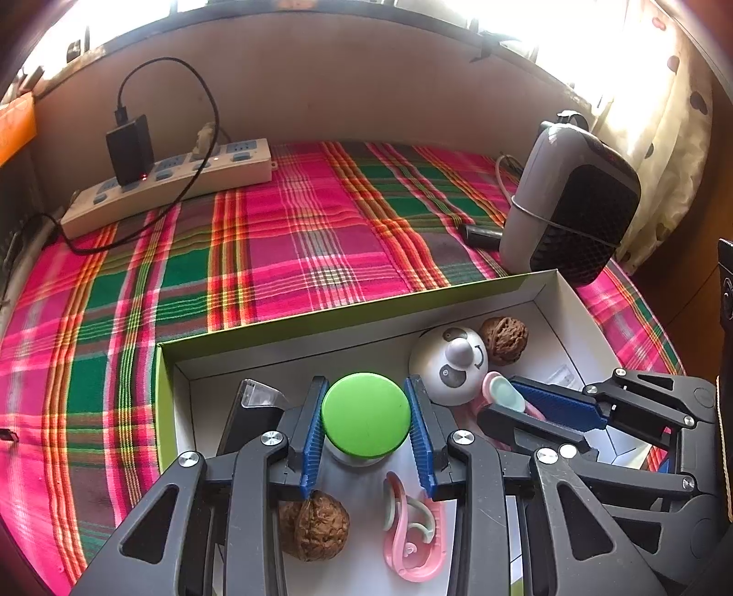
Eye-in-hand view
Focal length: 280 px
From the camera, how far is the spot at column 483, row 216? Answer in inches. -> 10.5 inches
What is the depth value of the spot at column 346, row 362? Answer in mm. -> 142 millimeters
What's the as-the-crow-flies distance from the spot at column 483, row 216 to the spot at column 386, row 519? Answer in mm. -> 279 millimeters
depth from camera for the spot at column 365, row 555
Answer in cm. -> 8.6 centimeters
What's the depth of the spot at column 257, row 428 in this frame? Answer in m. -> 0.091 meters
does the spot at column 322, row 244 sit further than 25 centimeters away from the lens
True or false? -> false
